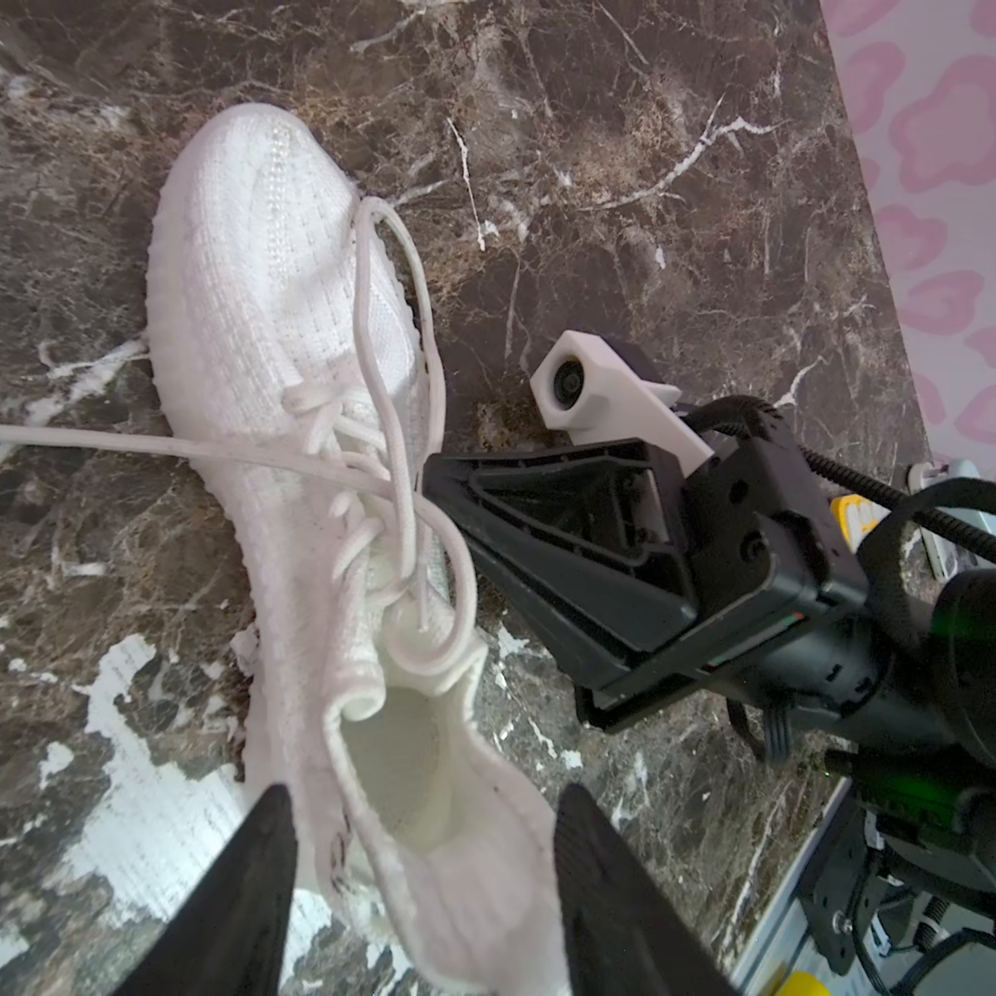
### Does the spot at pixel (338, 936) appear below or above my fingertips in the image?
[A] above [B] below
[B]

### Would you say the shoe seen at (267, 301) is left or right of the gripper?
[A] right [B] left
[B]

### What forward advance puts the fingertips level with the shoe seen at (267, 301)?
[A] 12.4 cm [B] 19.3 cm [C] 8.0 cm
[A]

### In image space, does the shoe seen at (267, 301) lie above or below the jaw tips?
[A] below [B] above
[B]

